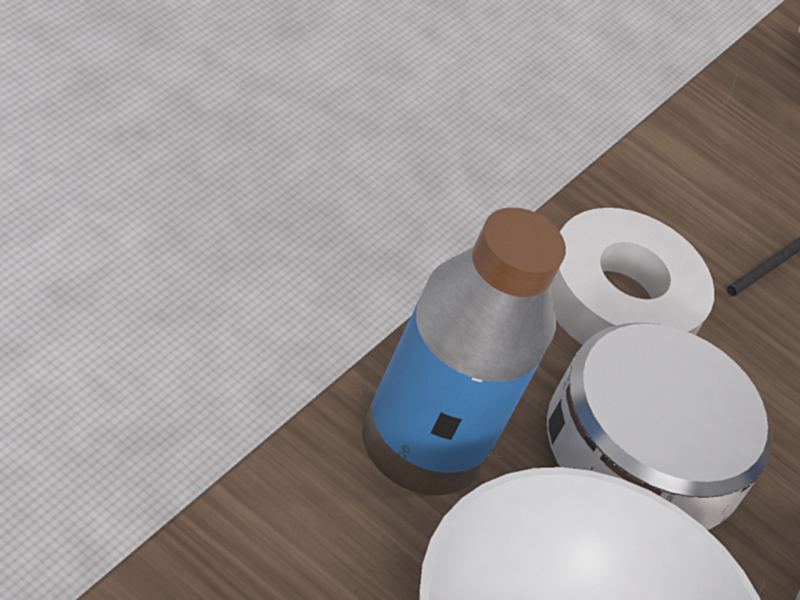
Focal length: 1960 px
How far off is the can at pixel (662, 418) from whoever took this picture?
A. 9.0 inches B. 29.7 inches C. 16.4 inches
=> B
Of the bottle at pixel (466, 356) and the surface at (559, 335), which one is farther from the camera?
A. the bottle at pixel (466, 356) B. the surface at (559, 335)
=> B
Answer this for the image: the surface at (488, 514) closer to the camera than the surface at (415, 278)?
A. Yes B. No
=> A
In this picture, how far from the camera is the surface at (455, 289)?
A. 26.9 inches B. 17.6 inches
=> A
Which is closest to the camera between the surface at (488, 343) and the surface at (122, 262)?
A. the surface at (122, 262) B. the surface at (488, 343)
=> B
Could you estimate how far the surface at (150, 580) is from the camera?
A. 89.0 inches B. 26.8 inches C. 48.9 inches
=> B
